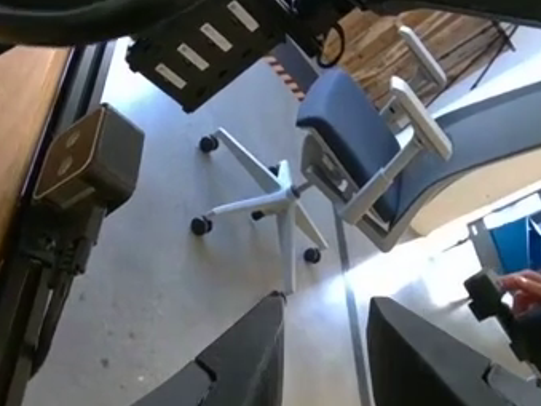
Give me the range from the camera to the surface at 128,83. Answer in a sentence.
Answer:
The camera is separated from the surface at 128,83 by 1.77 m.
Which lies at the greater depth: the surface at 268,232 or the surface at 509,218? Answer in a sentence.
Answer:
Between the surface at 268,232 and the surface at 509,218, the object deeper in the scene is the surface at 509,218.
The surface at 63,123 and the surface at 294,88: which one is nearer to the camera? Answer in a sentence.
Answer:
Comparing how far the surface at 63,123 and the surface at 294,88 are from the camera, the nearer is the surface at 63,123.
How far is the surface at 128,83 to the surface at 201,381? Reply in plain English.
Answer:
Straight-line distance, the surface at 128,83 to the surface at 201,381: 1.82 m.
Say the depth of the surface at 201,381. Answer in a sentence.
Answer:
The surface at 201,381 is at a depth of 0.07 m.
